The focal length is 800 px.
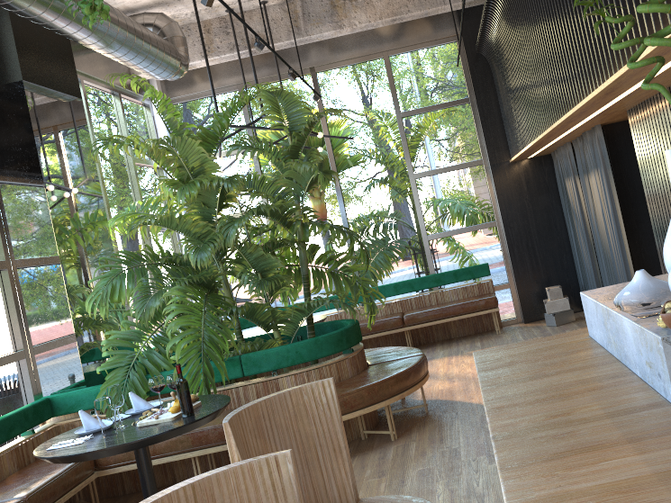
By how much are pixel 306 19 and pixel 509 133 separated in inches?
110

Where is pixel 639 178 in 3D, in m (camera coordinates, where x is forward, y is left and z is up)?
(6.70, -2.64, 0.63)

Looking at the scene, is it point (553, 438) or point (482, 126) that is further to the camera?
point (482, 126)

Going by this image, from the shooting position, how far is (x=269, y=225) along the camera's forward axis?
6795 millimetres

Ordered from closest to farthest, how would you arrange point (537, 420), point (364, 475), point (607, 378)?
point (537, 420) < point (607, 378) < point (364, 475)

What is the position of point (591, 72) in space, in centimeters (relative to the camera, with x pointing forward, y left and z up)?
(436, -144, 101)

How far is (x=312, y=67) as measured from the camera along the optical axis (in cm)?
1029

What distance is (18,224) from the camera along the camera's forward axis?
6469 mm

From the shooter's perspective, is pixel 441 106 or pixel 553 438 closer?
pixel 553 438

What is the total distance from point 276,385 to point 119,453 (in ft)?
6.31

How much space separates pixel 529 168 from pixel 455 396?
396 centimetres

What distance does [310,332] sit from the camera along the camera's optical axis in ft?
22.9

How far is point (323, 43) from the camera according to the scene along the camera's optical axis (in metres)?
10.2

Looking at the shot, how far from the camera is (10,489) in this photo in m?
5.20

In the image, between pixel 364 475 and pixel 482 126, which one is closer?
pixel 364 475

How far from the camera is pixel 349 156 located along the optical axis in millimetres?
10363

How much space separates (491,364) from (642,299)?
2.56ft

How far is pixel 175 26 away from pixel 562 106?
478 centimetres

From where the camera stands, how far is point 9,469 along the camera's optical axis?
5.72 meters

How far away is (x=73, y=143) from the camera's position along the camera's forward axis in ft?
23.2

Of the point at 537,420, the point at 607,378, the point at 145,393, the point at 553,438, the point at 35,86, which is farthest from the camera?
the point at 35,86

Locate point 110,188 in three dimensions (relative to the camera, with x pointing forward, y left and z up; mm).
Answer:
(8781, 2386, 681)

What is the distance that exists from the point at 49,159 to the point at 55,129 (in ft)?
1.15
